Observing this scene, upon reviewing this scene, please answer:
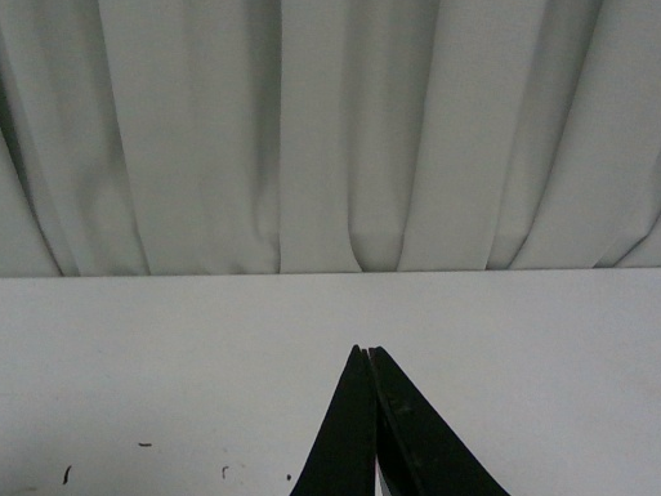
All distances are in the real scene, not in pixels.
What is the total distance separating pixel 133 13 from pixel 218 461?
1.127 feet

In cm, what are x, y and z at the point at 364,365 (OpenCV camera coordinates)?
(0.6, 2.1, 9.1)

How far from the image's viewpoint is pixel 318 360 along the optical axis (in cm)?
47.1

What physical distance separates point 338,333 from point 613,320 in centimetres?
27.7

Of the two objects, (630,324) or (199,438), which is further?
(630,324)

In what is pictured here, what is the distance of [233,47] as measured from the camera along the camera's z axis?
40.9 centimetres

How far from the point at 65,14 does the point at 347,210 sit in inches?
11.61

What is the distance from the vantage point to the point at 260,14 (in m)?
0.404

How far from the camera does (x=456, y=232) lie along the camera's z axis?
1.760 ft

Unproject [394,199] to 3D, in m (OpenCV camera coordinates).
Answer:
(0.064, -0.049, 0.515)

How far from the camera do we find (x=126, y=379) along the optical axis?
1.461ft

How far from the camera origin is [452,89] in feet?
1.406

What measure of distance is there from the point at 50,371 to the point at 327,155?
0.317 m

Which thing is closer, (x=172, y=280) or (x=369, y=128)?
(x=369, y=128)

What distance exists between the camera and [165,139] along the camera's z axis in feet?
1.463

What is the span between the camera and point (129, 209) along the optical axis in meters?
0.511

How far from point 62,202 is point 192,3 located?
238 millimetres

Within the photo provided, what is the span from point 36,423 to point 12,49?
30.0cm

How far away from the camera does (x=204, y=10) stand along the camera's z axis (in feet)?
1.271

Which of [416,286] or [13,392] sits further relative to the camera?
[416,286]

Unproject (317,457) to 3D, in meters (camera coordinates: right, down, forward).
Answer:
(-0.002, 0.029, 0.070)
